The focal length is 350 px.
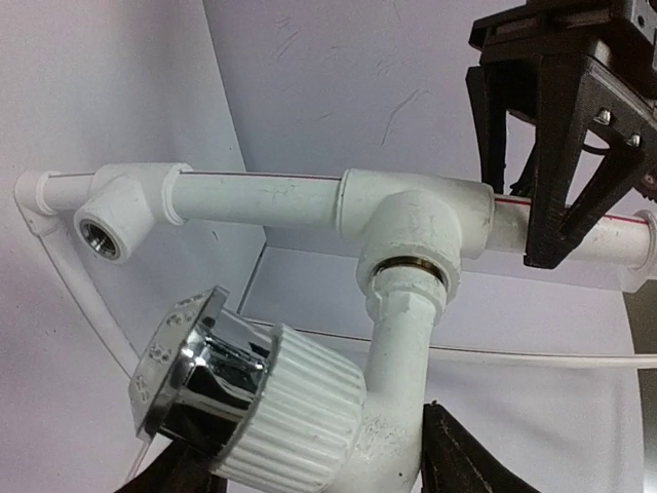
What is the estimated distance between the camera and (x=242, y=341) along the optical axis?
0.07m

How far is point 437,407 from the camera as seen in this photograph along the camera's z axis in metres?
0.09

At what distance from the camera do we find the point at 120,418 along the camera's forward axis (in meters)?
0.35

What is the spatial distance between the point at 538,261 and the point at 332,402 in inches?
4.22

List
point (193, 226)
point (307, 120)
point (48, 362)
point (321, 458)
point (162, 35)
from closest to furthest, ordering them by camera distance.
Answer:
1. point (321, 458)
2. point (48, 362)
3. point (162, 35)
4. point (193, 226)
5. point (307, 120)

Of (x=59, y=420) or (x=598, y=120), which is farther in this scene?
(x=59, y=420)

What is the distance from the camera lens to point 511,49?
0.12 m

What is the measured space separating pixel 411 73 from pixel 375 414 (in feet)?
1.62

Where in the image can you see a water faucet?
(309,402)

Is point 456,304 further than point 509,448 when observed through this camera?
Yes

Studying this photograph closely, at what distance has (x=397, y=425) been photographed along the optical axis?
0.263ft

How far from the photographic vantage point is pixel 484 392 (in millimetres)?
593

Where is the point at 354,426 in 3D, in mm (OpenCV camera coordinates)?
(8, 41, 73)

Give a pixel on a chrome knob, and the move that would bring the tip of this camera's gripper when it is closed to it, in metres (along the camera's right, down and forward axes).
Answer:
(180, 354), offset (-0.031, -0.029, -0.028)

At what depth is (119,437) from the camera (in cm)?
34.5

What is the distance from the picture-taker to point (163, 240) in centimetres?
42.9

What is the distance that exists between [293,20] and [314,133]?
0.20 m

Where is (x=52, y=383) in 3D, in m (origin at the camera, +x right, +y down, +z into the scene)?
(-0.256, 0.130, 0.253)

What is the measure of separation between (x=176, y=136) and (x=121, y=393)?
0.33m
